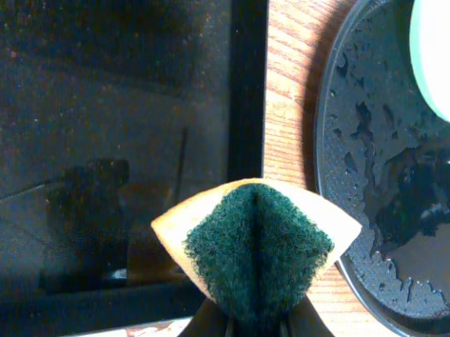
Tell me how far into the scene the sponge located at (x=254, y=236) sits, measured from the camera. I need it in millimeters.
73 millimeters

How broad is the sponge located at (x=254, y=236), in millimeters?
34 millimeters

